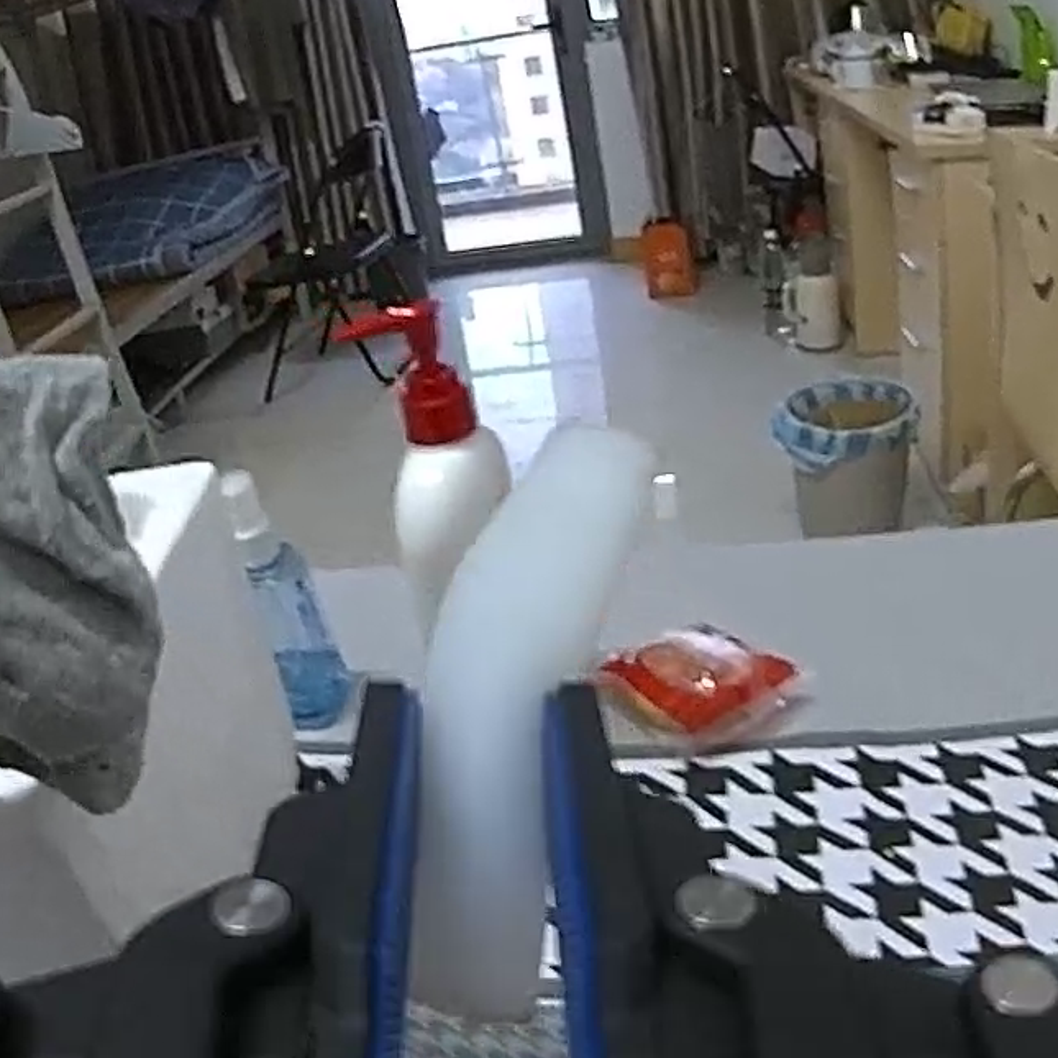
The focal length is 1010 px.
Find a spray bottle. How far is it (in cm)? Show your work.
Pixel: (453, 481)
Edge pixels: (397, 476), (501, 447)
Span in the image = √((501 − 397)² + (476 − 447)²) = 108 px
Real span ≈ 4.1 cm
Distance = focal length × real span / span in the image = 1010 × 4.1 / 108 = 38.3 cm
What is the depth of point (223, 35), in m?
3.22
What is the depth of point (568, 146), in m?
3.84
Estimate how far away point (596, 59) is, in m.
3.65
